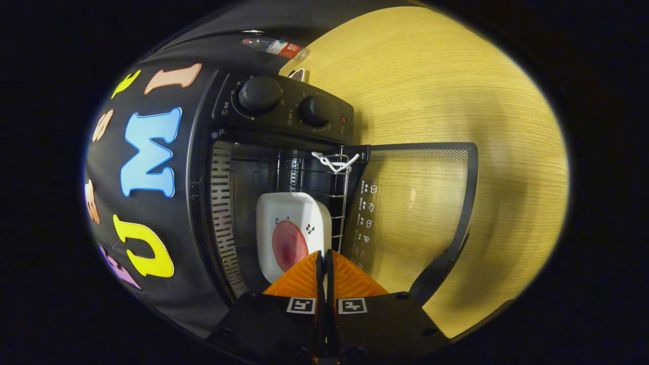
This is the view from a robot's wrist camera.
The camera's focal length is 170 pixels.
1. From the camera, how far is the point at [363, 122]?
8.1 in
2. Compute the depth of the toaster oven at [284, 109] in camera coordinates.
5.0 in
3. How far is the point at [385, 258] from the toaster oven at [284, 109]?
8.3 in
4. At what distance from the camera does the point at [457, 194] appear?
4.7 in
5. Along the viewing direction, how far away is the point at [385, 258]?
7.0 in
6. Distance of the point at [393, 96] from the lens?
6.5 in
